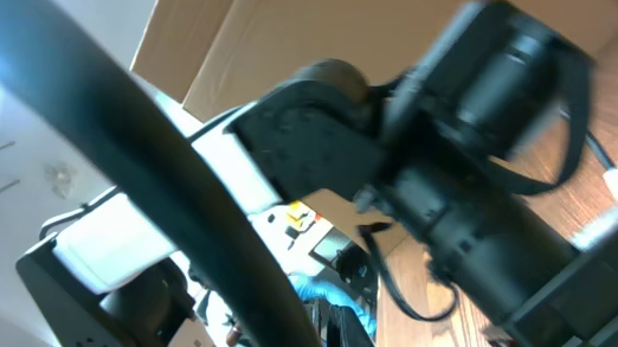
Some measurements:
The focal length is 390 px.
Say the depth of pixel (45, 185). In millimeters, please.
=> Around 3275 mm.
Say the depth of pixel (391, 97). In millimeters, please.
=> Around 213 mm.
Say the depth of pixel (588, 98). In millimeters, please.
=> Around 166 mm.
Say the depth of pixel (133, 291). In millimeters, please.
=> Around 313 mm.
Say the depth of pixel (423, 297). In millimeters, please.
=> Around 658 mm.
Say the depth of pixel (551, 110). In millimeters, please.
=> Around 179 mm.
